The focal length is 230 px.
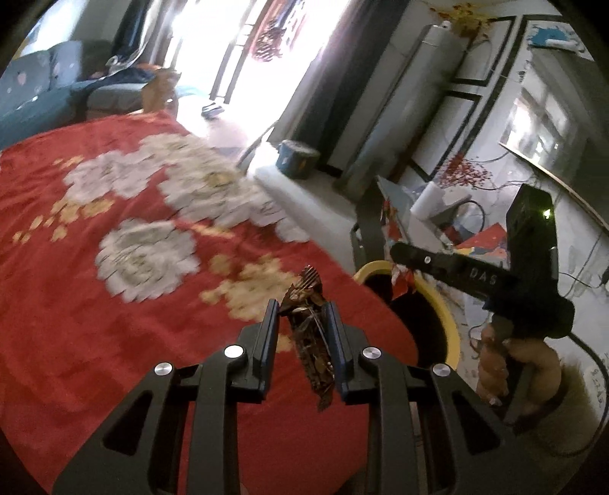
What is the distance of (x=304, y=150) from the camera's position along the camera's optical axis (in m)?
1.75

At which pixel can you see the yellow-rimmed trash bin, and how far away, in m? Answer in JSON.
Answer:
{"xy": [444, 308], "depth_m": 0.443}

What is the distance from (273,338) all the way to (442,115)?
205.8cm

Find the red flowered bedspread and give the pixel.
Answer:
(76, 296)

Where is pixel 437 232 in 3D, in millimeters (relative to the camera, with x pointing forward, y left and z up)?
(1037, -676, 89)

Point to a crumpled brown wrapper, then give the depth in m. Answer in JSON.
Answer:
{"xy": [310, 334], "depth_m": 0.113}

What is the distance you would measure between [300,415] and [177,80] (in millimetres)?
1142

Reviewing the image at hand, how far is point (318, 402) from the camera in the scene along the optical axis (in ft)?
0.52

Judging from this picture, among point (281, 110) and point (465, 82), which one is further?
point (281, 110)

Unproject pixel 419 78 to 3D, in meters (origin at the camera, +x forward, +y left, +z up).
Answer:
(1.246, -0.876, 1.294)

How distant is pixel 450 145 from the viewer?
4.144 ft

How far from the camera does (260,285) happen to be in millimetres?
226

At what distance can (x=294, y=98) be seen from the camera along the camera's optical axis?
1687 mm

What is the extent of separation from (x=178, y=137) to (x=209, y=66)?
7.437ft

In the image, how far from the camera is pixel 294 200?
160.6 centimetres

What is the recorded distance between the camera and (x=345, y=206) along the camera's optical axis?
1.84 metres

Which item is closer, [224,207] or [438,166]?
[224,207]

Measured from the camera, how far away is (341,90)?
5.245ft

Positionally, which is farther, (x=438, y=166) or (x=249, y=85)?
(x=249, y=85)

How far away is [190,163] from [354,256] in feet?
3.78
